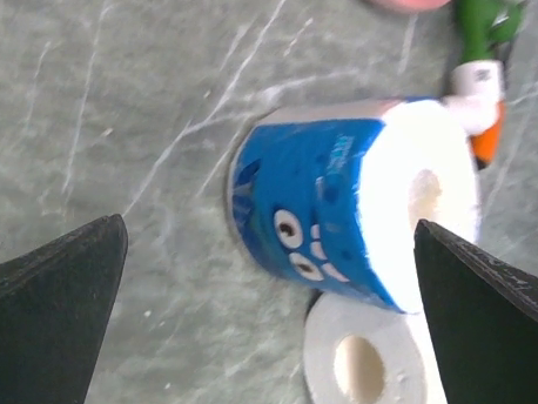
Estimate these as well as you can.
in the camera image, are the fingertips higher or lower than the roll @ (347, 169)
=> Lower.
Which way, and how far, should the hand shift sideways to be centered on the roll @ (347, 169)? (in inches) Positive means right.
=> 1.2
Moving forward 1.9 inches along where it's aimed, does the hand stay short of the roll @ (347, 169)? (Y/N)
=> Y.
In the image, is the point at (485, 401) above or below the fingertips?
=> Below.
